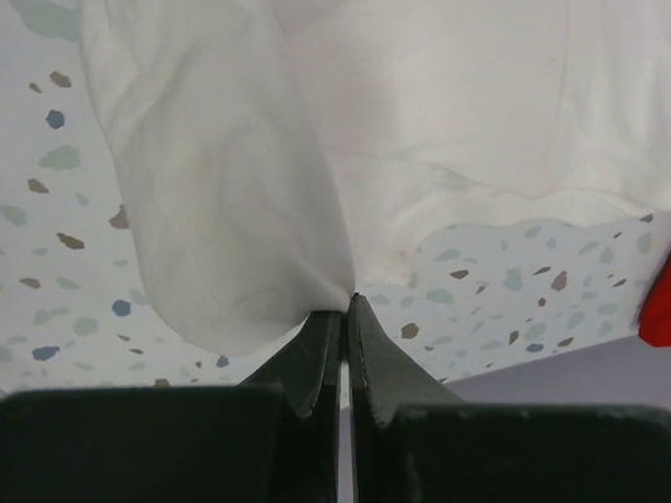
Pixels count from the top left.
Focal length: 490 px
how far the point at <634, 391> from the point at <318, 357>
Give it in millimetres.
Answer:
Estimated: 428 mm.
What's the depth to the point at <367, 224>, in millimetres?
Answer:
Roughly 279 mm from the viewpoint.
camera to the point at <632, 51> distance pls
Give it in millimetres.
Answer:
Roughly 232 mm from the viewpoint.
Depth reading at the point at <83, 1>, in millimetres?
Answer:
160 mm.
